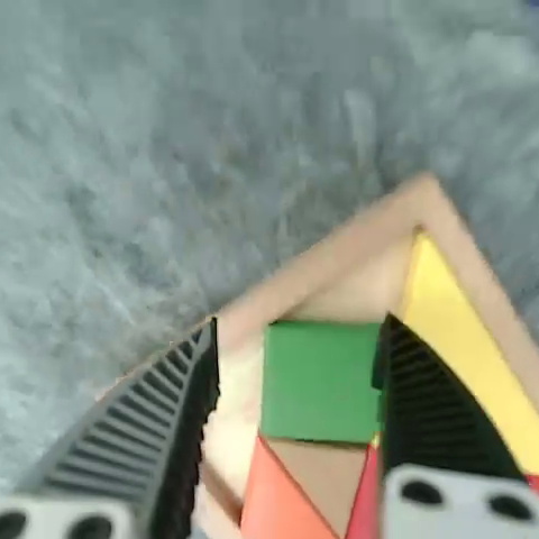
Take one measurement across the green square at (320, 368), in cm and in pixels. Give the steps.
True span ≈ 3.8 cm
Endpoints: (319, 440), (321, 323)
Span in the image = √((321 - 319)² + (440 - 323)²) = 117 px
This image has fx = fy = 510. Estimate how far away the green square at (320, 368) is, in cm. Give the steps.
Distance from the camera = focal length × true span / span in the image = 510 × 3.8 / 117 = 16.6 cm
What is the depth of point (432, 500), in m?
0.075
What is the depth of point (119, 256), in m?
0.156
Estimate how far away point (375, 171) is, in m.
0.150
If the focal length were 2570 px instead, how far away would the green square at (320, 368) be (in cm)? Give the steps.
Distance from the camera = focal length × true span / span in the image = 2570 × 3.8 / 117 = 83.5 cm
